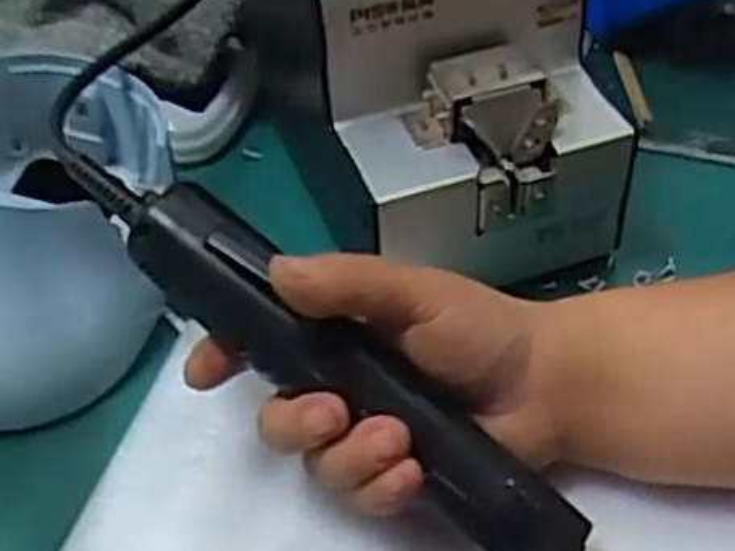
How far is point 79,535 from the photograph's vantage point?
1.315 ft

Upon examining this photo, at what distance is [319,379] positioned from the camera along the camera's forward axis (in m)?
0.37

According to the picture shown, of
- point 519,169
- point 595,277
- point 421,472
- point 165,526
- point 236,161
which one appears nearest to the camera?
point 421,472

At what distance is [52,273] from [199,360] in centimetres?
9.3

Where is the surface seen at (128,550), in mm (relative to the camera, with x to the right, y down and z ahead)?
(-89, 103, 395)

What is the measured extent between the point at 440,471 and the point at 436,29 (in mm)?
190

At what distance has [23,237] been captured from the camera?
431 mm

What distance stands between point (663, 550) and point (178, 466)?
19.3 cm

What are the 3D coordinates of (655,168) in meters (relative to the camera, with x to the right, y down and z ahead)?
(0.155, -0.058, 0.548)

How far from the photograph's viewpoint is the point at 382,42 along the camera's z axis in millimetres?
435

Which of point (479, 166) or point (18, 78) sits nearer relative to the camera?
point (479, 166)

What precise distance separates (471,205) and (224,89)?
0.607 feet

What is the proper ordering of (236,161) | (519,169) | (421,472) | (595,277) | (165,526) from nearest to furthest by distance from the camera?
(421,472) → (165,526) → (519,169) → (595,277) → (236,161)

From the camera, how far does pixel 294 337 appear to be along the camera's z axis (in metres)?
0.37

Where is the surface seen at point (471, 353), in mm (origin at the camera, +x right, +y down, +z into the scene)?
(37, 28, 363)

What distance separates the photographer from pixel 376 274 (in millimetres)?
356

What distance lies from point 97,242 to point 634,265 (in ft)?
0.81

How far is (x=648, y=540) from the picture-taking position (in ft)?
1.27

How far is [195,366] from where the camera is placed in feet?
1.25

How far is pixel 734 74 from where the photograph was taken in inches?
23.14

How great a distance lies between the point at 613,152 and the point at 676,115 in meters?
0.14

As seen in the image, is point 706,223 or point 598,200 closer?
point 598,200
